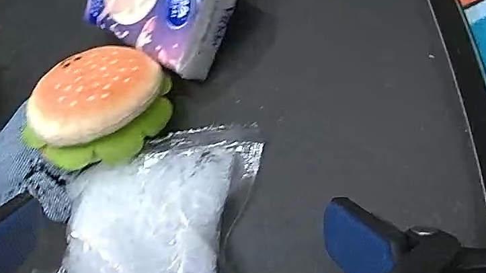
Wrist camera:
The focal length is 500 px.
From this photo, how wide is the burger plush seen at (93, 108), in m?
Best guess: 0.059 m.
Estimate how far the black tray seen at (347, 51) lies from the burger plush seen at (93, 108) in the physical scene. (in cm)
Just about 10.3 cm.
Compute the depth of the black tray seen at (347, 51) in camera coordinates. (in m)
It's 0.194 m away.
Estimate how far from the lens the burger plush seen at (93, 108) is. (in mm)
That's 189 mm.
